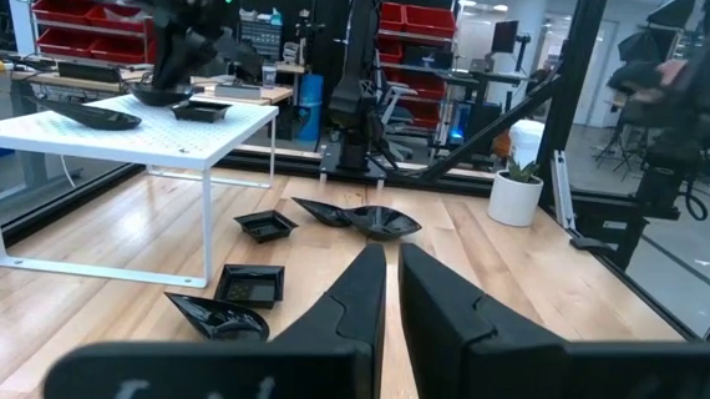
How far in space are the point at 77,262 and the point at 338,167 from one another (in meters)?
0.44

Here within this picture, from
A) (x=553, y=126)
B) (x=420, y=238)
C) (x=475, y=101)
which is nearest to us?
(x=420, y=238)

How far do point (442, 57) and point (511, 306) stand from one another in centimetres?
327.7

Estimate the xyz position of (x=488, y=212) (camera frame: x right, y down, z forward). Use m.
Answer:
(0.229, 0.022, 0.688)

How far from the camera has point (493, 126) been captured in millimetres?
765

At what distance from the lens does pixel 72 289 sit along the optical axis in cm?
37.8

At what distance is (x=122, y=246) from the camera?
0.46m

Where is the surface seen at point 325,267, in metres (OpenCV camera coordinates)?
(-0.034, 0.079, 0.473)

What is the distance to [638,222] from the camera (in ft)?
2.57

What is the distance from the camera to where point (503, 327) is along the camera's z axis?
0.06m

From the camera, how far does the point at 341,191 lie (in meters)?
0.71

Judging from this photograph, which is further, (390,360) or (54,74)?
(54,74)

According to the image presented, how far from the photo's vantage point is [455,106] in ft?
10.97

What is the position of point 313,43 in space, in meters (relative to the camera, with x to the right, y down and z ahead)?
(-0.360, -1.352, 3.466)

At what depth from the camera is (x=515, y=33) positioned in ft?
10.38

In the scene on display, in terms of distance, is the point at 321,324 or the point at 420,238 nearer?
the point at 321,324

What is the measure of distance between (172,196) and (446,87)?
3059mm

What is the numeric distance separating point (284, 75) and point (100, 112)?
9.620 ft

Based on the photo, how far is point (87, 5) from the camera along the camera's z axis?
10.496 ft

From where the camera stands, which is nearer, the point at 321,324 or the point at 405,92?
the point at 321,324

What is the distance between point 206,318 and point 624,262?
80.7 centimetres

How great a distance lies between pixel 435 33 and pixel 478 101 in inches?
27.79

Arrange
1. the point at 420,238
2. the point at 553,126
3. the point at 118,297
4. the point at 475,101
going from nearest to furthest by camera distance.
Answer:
the point at 118,297 < the point at 420,238 < the point at 553,126 < the point at 475,101
